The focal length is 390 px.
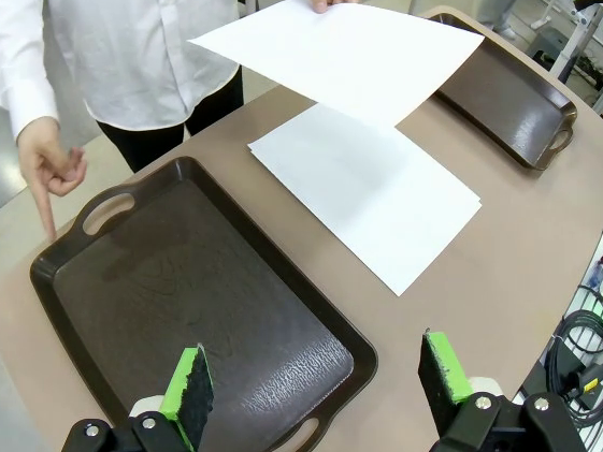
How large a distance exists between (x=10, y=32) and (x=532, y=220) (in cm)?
80.6

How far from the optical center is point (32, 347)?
40.9 centimetres

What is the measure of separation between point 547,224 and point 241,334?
0.510 meters

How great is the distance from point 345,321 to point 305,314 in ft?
0.169

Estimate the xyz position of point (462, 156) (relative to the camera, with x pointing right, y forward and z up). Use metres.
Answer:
(0.269, 0.604, 0.116)

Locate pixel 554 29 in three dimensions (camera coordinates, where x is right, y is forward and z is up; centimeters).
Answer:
(158.2, 183.6, 121.9)

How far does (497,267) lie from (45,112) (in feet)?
2.054

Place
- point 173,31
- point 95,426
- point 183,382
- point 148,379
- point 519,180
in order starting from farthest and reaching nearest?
point 519,180 > point 173,31 > point 148,379 > point 183,382 > point 95,426

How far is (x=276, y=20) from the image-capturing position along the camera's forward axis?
451mm

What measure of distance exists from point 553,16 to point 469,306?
3.787 metres

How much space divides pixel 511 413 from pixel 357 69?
0.349 meters

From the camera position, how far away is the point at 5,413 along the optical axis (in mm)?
1026

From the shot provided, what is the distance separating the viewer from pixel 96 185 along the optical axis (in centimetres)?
152.9

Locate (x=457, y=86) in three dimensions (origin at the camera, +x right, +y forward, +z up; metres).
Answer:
(0.303, 0.680, 0.270)

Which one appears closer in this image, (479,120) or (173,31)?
(173,31)

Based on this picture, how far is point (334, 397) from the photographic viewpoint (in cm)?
40.9

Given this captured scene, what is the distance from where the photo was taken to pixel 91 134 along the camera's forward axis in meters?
1.659

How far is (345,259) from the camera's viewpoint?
1.650 feet

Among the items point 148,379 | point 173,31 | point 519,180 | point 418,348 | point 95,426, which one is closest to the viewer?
point 95,426

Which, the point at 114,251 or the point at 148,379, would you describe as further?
the point at 114,251

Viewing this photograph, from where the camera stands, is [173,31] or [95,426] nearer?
[95,426]

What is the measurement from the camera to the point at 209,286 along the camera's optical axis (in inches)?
18.37

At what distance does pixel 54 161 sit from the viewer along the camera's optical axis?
36.8 centimetres
